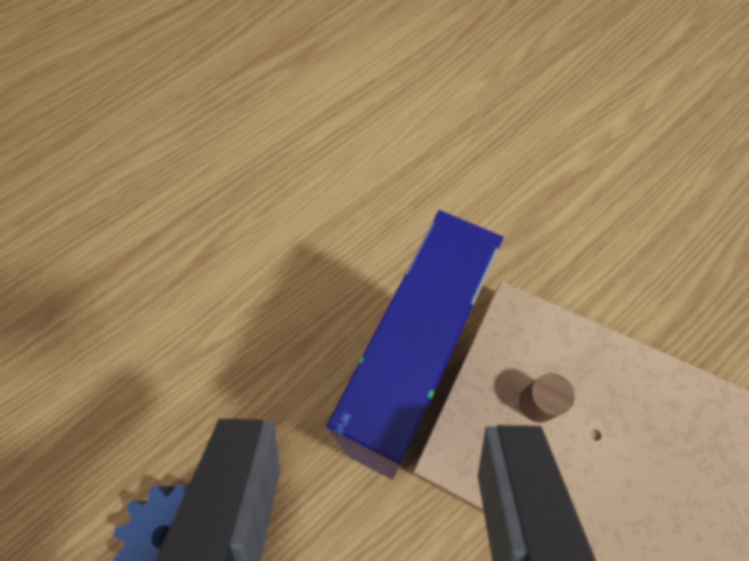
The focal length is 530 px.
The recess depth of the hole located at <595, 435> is 0.3 centimetres.
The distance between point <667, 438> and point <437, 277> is 13.9 centimetres.
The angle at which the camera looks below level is 67°.
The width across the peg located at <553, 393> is 1.6 centimetres.
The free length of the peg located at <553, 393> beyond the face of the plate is 2.2 centimetres.
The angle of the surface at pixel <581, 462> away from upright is 90°.
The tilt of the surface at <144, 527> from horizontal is 0°.
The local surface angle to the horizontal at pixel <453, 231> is 0°.
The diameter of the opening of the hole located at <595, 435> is 0.5 centimetres.
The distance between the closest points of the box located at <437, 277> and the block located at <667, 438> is 0.6 centimetres.
